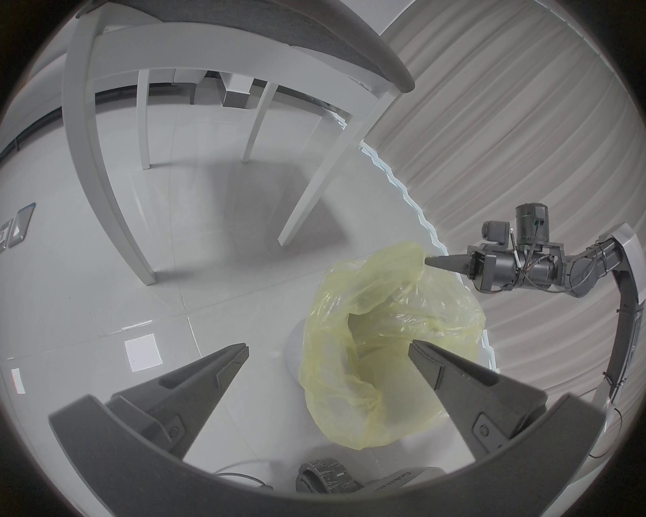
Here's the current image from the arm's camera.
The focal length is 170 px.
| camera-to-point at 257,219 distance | 47.1 centimetres |
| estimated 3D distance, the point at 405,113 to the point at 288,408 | 189.4 centimetres |
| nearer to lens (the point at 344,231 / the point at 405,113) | the point at 344,231 |
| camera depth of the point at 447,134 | 94.0 centimetres |
